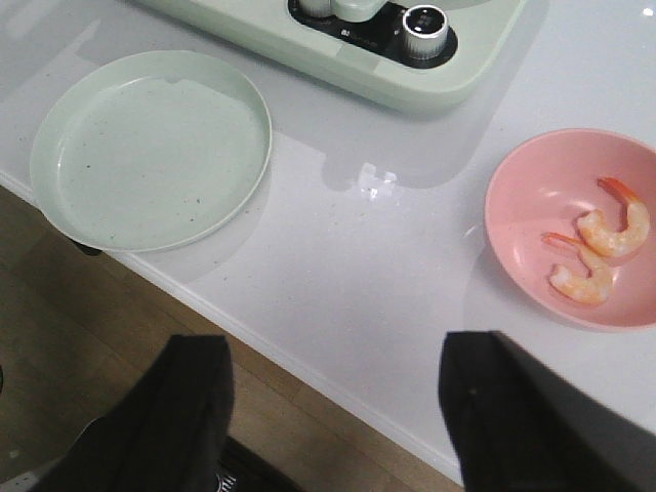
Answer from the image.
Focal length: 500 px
| depth to the pink bowl at (511, 196) (cm) | 34.5 |
| the surface at (433, 437) distance to camera (cm) | 31.3 |
| the surface at (322, 131) range from camera (cm) | 41.2 |
| the surface at (589, 52) distance to camera (cm) | 43.7 |
